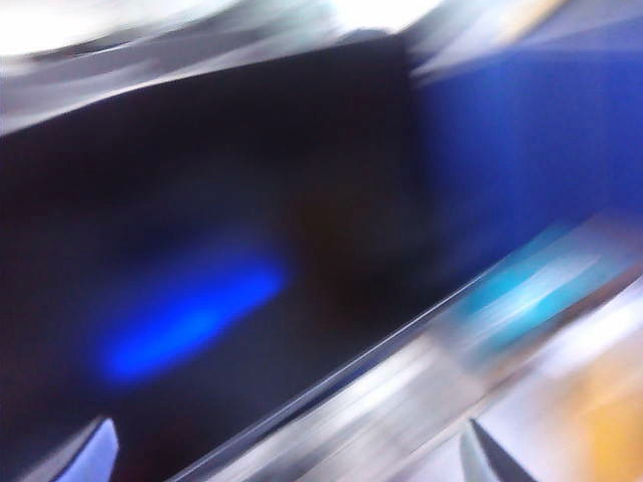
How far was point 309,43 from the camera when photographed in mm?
423

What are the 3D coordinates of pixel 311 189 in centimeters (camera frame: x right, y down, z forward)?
(-1.0, -4.9, 43.3)

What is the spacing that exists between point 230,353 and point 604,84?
55.4 cm

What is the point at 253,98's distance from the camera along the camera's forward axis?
1.263 ft

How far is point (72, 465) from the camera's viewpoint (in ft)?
0.26

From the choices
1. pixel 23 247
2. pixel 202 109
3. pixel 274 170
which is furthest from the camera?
pixel 274 170

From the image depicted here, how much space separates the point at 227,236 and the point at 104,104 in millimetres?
138

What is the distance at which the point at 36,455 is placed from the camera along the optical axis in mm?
374

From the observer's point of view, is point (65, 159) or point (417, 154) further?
point (417, 154)

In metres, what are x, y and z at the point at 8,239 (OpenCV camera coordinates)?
(-0.216, -0.001, 0.320)

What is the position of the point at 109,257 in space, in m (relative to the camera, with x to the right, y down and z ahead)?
(-0.163, 0.012, 0.356)

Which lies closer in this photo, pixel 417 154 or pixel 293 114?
pixel 293 114

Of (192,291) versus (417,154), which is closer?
(192,291)

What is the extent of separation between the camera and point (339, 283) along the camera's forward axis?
19.04 inches

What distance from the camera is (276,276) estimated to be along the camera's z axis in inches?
17.26

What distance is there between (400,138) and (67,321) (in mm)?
347

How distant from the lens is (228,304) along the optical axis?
1.382 feet

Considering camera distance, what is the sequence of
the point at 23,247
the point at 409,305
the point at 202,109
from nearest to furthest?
the point at 23,247 < the point at 202,109 < the point at 409,305

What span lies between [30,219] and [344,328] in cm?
31.5

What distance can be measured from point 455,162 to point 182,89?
31.6 cm

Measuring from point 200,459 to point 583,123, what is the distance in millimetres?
611

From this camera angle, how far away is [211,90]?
369 mm

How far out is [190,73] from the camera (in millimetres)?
370
